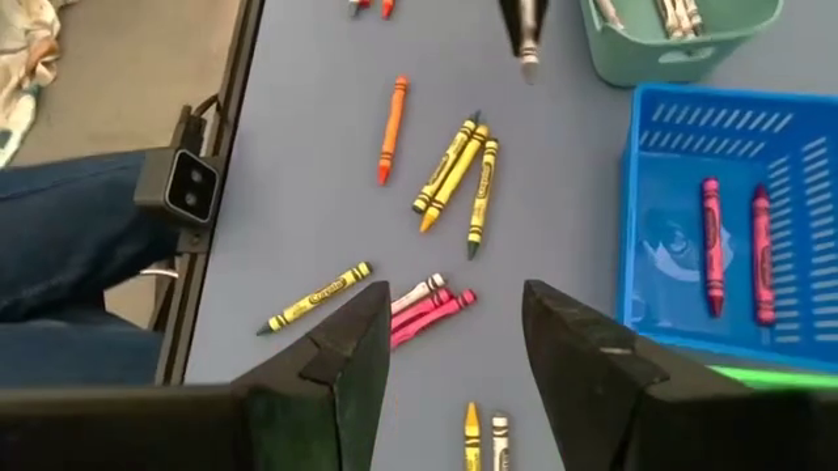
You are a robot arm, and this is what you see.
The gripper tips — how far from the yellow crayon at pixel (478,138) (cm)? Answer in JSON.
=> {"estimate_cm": 22.2}
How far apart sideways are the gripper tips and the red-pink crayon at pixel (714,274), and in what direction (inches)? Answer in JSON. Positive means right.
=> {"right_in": 6.8}
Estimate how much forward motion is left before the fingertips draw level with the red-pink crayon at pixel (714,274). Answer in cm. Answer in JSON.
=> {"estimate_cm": 13.9}
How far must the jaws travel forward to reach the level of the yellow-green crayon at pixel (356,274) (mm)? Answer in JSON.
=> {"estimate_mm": 167}
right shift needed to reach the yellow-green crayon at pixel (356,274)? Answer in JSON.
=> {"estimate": false}
